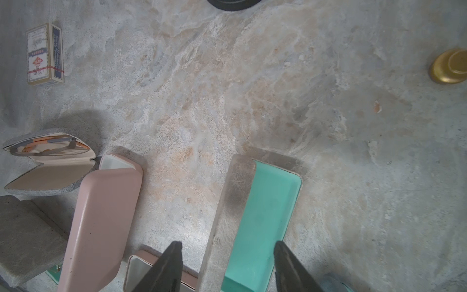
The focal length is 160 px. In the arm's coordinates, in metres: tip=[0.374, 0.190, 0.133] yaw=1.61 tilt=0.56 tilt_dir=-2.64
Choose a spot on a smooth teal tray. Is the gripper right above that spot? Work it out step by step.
Smooth teal tray: pixel (274, 190)
Spot straight below the gripper: (240, 223)
Offset right in the image ≈ 0.027 m
Offset up in the image ≈ 0.014 m
Image right, in the arm's axes = (cos(yaw), sin(yaw)) = (cos(1.61), sin(1.61)) = (-0.039, 0.999)
Image up, in the arm's axes = (-sin(yaw), cos(yaw)) = (-0.999, -0.039)
Move = offset right * image right + offset up * image up = 0.027 * (-0.039, 0.999) + 0.014 * (-0.999, -0.039) = (-0.015, 0.026) m
Goal = tip + move = (0.374, 0.190) + (-0.015, 0.026) = (0.359, 0.216) m
Length of the move = sqrt((-0.015)^2 + 0.026^2) = 0.030 m
Lined up (within 0.02 m)? 0.030 >= 0.02, so no
